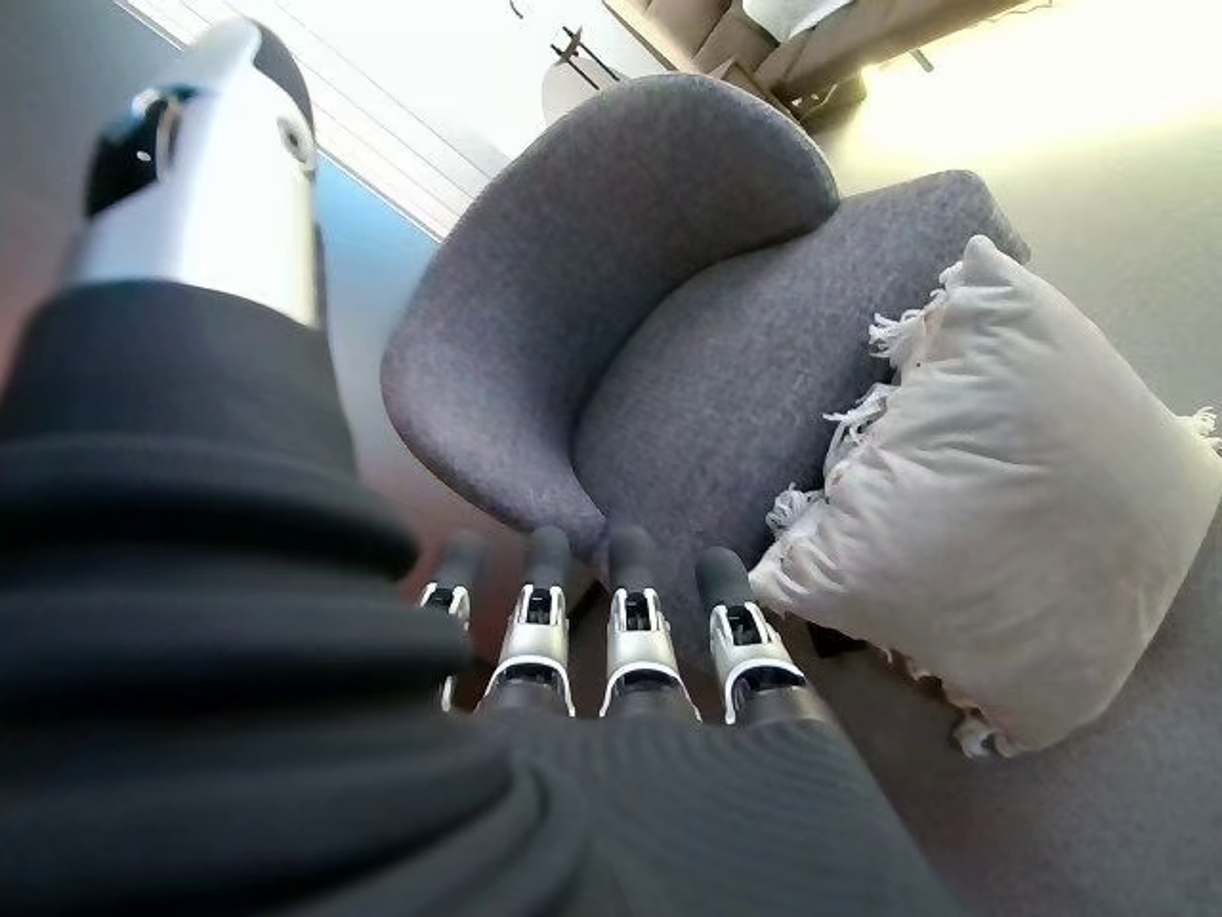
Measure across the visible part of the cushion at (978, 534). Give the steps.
Real size: about 33.2 cm
Edge pixels: (900, 651), (1107, 344)
Size in the image = sqrt((1107 - 900)^2 + (651 - 344)^2) = 370 px
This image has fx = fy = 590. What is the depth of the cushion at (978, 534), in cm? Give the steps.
Distance from the camera = focal length * real size / size in the image = 590 * 33.2 / 370 = 52.9 cm
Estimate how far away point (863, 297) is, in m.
0.657
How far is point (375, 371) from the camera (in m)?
1.206
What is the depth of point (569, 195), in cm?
106.6
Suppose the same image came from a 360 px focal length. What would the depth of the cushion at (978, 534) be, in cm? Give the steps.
Distance from the camera = focal length * real size / size in the image = 360 * 33.2 / 370 = 32.3 cm
